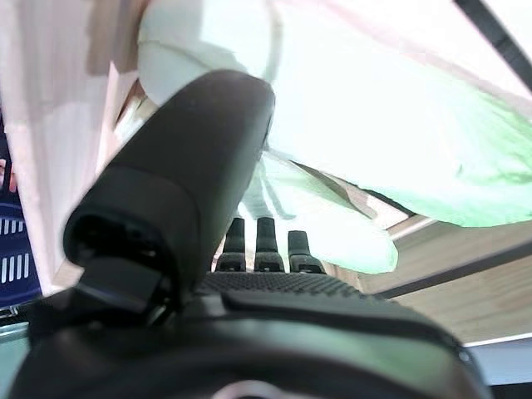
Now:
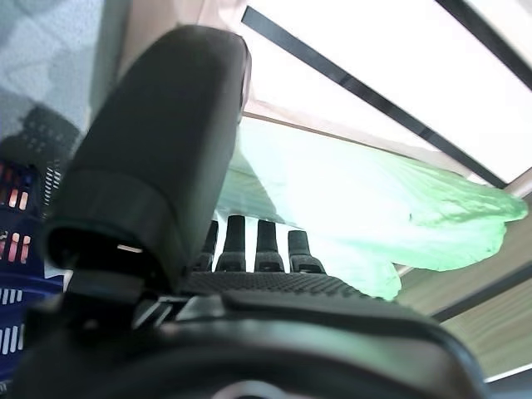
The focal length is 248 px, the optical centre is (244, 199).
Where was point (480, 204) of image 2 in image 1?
out of view
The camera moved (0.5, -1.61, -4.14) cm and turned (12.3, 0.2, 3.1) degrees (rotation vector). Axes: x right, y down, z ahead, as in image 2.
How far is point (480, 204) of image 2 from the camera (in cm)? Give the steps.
In image 1: out of view, so can't triangulate
Depth by eye ~ 19.3 cm
